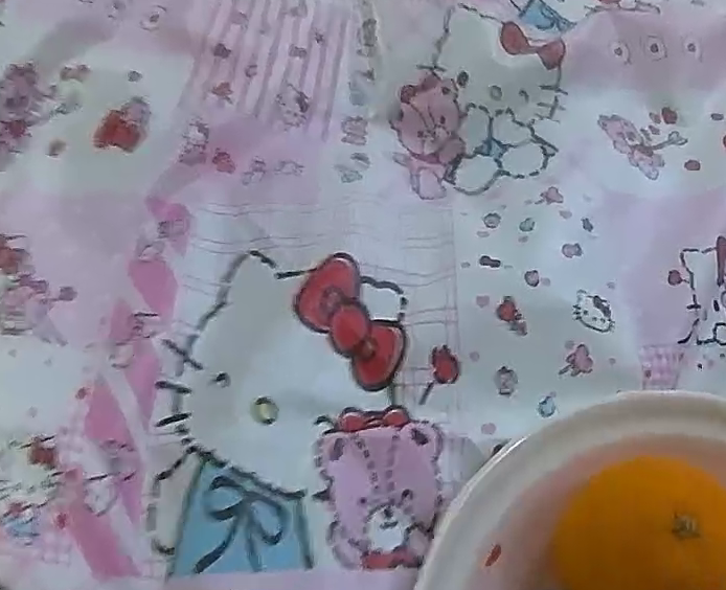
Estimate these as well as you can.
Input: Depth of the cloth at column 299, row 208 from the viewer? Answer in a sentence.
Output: In this image, the depth of the cloth at column 299, row 208 is roughly 0.292 m.
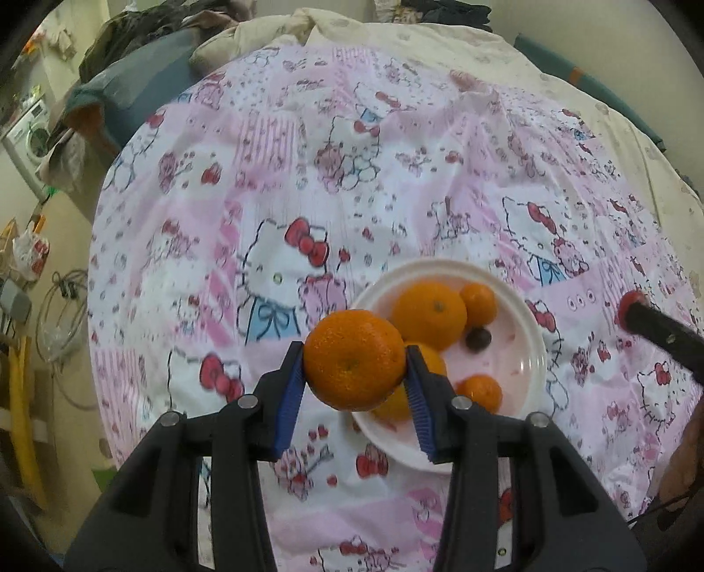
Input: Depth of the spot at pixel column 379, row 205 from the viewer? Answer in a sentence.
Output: In this image, the depth of the spot at pixel column 379, row 205 is roughly 0.285 m.
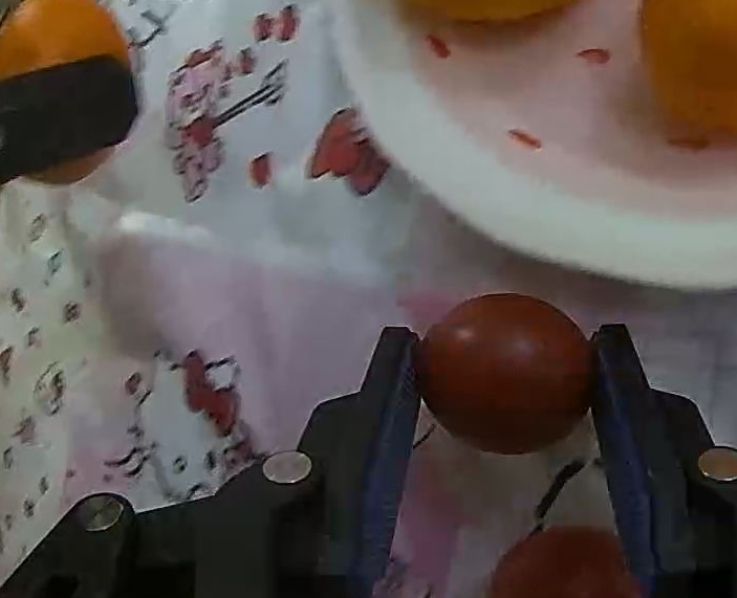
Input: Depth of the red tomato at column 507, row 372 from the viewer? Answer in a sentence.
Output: In this image, the depth of the red tomato at column 507, row 372 is roughly 0.109 m.
